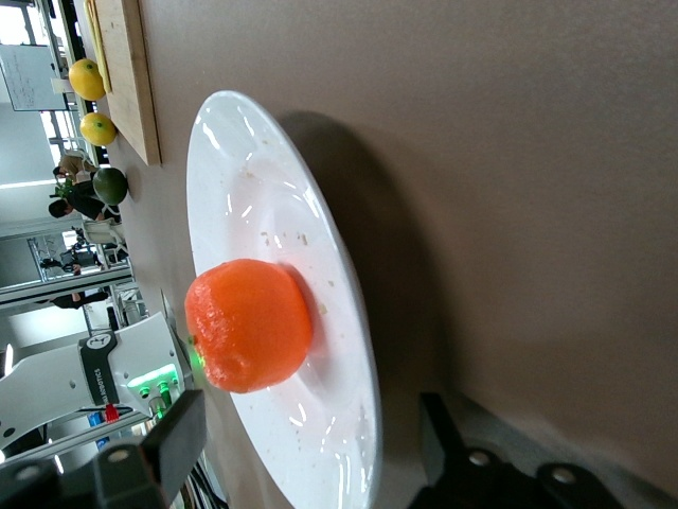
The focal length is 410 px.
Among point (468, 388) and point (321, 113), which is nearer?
point (468, 388)

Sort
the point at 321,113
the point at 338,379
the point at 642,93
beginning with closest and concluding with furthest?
the point at 642,93 → the point at 321,113 → the point at 338,379

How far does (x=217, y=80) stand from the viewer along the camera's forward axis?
27.4cm

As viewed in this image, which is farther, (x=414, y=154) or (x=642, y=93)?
(x=414, y=154)

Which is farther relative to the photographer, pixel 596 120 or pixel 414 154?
pixel 414 154

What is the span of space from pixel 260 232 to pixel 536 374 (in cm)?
17.1

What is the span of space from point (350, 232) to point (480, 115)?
0.079 meters

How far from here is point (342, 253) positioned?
122 millimetres

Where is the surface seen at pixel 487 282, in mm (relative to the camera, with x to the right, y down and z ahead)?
(43, 8, 120)

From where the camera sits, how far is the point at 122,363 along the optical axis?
0.663m

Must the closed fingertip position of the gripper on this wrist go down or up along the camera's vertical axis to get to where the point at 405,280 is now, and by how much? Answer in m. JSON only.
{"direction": "up", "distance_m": 0.051}

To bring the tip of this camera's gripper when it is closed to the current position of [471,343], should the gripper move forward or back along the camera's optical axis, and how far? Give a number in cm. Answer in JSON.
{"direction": "back", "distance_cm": 3.4}

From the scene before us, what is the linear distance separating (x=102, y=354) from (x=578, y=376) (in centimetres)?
72.3

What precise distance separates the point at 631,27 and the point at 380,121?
0.258ft

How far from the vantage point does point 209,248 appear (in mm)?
287

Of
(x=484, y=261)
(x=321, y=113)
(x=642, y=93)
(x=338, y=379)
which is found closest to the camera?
(x=642, y=93)

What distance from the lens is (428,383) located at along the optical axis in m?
0.152

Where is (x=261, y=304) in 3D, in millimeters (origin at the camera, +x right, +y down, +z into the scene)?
(-38, 23, 195)

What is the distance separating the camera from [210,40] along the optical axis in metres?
0.270

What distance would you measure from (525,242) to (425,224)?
37mm

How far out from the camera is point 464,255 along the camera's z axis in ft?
0.411

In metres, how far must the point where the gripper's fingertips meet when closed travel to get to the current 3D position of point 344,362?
0.034

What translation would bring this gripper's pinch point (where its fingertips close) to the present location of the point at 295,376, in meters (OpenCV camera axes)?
(-0.017, 0.011, 0.078)

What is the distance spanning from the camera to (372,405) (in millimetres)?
125

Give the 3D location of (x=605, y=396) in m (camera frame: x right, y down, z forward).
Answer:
(0.063, 0.034, 0.097)

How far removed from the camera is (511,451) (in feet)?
0.413

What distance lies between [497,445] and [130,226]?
104.7 cm
